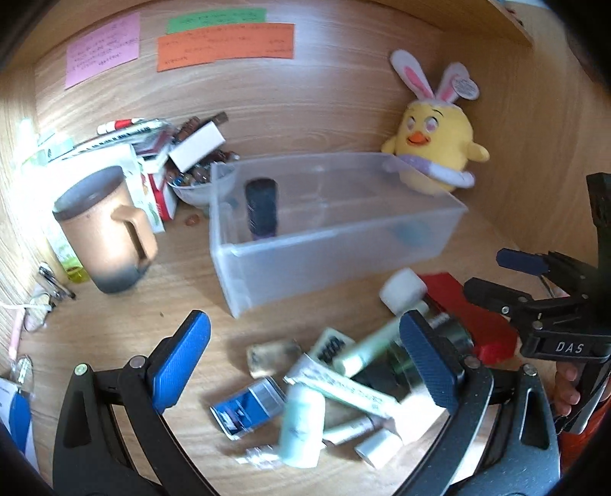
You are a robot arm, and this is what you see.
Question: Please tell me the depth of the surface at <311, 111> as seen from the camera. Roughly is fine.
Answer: 35 centimetres from the camera.

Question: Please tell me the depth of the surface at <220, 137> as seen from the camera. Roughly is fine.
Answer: 27 centimetres from the camera.

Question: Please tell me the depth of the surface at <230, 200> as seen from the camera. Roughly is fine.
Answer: 29 centimetres from the camera.

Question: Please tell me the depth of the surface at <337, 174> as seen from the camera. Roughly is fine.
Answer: 32 centimetres from the camera.

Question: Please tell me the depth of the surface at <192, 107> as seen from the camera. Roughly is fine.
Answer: 28 centimetres from the camera.

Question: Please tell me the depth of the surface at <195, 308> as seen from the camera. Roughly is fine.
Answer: 19 centimetres from the camera.

